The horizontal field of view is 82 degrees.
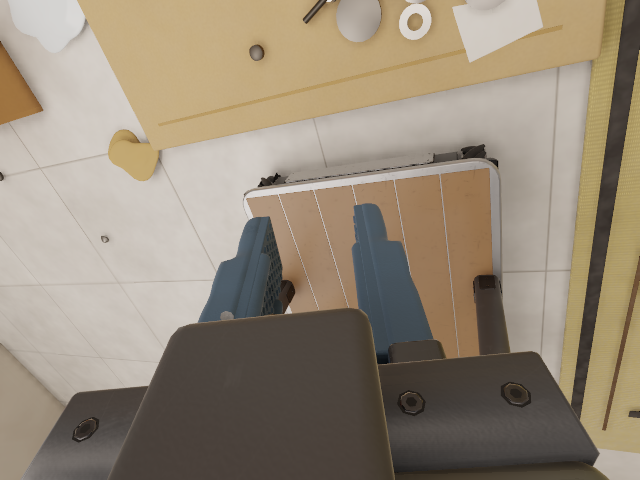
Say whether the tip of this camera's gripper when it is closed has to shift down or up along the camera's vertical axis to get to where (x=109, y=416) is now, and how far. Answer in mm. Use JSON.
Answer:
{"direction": "down", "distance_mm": 35}

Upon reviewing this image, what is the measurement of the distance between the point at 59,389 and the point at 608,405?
9.398 ft

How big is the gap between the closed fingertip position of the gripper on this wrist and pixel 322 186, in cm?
66.3

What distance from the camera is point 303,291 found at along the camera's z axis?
101.1cm

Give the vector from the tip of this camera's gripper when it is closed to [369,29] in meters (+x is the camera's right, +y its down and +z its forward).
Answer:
(0.093, -0.388, 0.519)

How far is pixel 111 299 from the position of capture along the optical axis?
157.5 centimetres

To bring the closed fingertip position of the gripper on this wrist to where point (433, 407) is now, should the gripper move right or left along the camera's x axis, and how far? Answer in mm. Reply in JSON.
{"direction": "right", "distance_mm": 21}

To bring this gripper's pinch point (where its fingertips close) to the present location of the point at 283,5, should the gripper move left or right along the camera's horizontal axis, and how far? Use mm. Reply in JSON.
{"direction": "left", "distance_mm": 68}

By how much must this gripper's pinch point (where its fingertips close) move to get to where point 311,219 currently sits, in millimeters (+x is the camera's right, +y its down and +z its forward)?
(-18, -48, 709)

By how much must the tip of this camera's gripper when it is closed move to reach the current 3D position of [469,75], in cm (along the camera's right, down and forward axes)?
(28.0, -30.5, 52.4)

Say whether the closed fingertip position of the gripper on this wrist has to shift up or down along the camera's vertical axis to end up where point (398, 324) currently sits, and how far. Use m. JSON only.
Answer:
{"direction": "down", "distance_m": 0.022}

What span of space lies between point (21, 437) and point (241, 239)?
3.040 m

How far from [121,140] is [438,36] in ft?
2.841

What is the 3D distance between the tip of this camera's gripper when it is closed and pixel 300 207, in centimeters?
70.4

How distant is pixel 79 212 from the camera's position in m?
1.311

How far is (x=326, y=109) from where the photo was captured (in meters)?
0.793

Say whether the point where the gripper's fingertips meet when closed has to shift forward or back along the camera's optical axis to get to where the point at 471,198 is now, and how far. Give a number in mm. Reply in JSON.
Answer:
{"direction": "forward", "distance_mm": 570}

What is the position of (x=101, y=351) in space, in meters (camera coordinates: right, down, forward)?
(-1.121, 0.572, 1.880)

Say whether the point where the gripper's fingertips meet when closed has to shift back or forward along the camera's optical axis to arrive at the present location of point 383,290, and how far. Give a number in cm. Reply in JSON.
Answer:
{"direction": "back", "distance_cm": 5.5}

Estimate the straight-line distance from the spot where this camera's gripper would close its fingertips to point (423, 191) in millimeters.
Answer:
635
